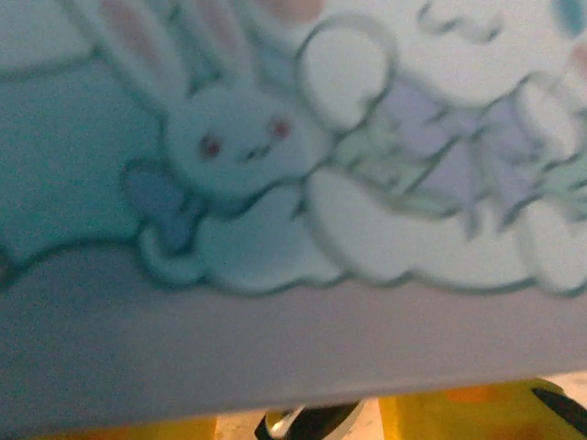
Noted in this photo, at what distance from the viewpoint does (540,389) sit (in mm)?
62

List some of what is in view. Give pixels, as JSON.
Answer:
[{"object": "padlock", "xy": [306, 422]}]

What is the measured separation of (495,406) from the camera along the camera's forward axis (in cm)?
5.9
